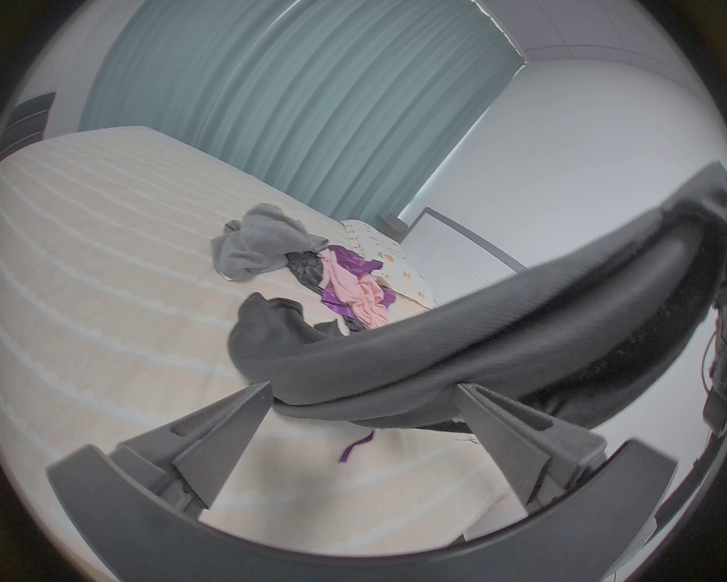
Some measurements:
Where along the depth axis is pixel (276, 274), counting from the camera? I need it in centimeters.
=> 44.0cm
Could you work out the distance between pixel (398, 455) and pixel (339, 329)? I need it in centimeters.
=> 26.2cm
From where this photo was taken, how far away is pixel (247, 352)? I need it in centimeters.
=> 22.8cm
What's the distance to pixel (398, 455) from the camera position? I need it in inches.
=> 10.1in
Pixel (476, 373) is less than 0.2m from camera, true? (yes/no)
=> Yes
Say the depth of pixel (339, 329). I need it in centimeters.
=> 40.9cm
